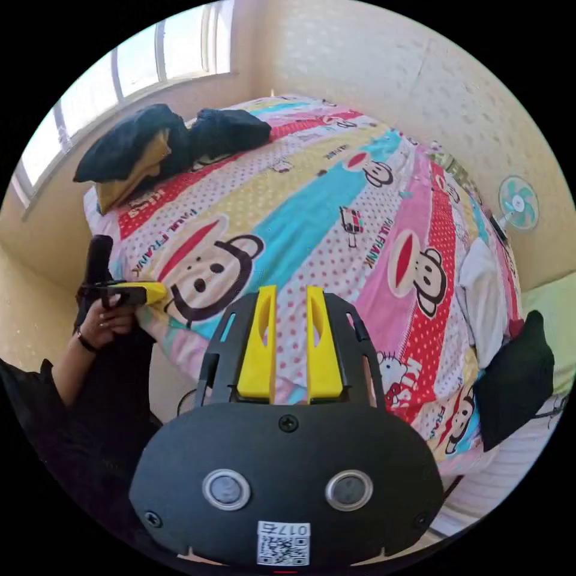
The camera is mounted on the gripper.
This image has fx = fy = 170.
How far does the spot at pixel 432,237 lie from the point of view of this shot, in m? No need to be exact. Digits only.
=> 0.36
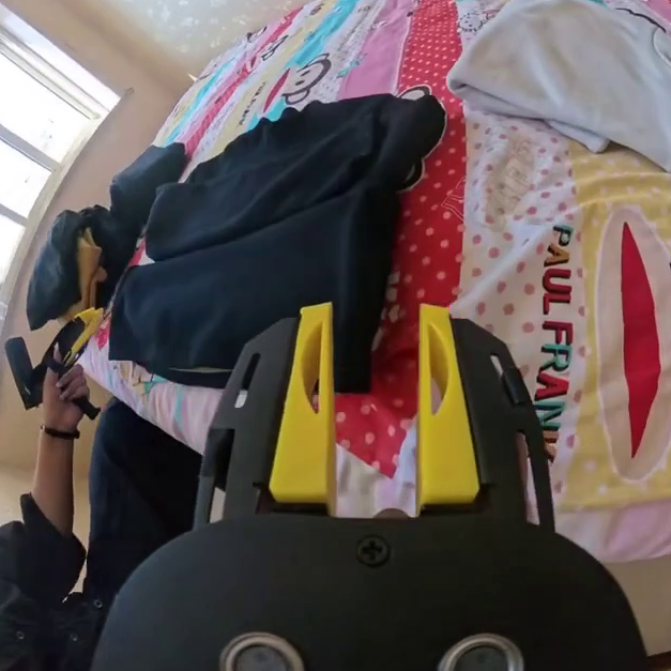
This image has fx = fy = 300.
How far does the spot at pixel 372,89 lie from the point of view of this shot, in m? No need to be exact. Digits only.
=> 0.38
